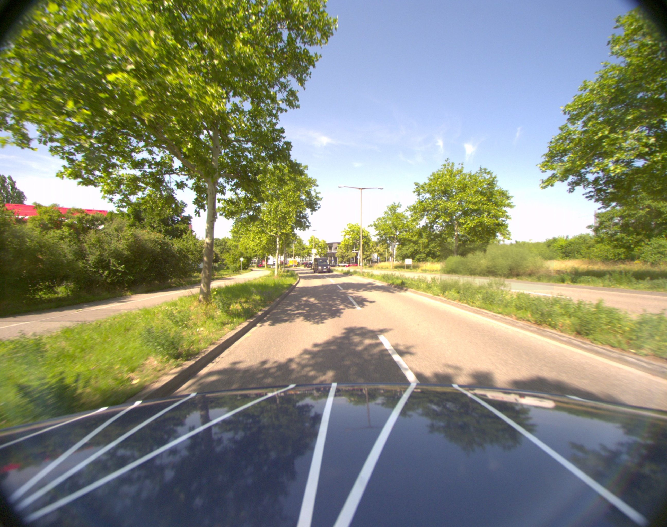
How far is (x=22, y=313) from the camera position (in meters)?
7.88

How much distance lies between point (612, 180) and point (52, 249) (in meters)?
25.7

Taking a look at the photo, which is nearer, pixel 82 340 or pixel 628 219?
pixel 82 340

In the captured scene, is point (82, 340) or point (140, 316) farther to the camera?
point (140, 316)

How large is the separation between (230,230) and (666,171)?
2674 centimetres

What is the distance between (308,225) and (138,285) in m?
15.4

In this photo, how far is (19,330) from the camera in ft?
20.0

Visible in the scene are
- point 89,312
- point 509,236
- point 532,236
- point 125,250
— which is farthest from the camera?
point 532,236

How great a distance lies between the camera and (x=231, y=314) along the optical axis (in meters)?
7.12

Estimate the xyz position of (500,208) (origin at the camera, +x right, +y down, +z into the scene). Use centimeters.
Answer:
(1576, -546, 2226)

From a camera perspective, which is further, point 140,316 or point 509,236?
point 509,236

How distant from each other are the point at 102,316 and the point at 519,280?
54.5 ft

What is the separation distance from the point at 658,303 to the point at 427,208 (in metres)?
17.8

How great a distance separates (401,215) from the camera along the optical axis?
3788 cm

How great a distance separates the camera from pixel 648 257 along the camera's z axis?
21.3m

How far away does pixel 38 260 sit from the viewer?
8.89 meters

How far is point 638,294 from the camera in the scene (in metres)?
9.06

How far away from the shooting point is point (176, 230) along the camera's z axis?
82.8 ft

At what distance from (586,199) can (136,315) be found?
70.7 ft

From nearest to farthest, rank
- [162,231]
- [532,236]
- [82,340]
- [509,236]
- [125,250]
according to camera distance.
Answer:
[82,340], [125,250], [509,236], [162,231], [532,236]

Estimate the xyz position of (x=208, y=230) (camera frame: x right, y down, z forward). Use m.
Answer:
(-3.99, -1.11, 7.40)

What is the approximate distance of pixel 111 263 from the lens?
1137cm

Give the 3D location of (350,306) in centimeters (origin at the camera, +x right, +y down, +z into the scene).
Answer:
(60, 157, 911)
